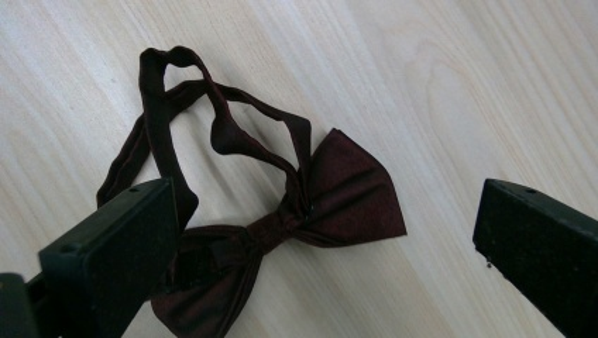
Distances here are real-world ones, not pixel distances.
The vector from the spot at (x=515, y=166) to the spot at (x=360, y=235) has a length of 10.0 cm.
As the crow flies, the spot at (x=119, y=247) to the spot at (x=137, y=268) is 1.0 cm.
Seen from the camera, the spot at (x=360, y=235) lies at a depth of 14.2 cm.
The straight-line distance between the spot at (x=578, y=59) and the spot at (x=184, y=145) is 22.0 cm.
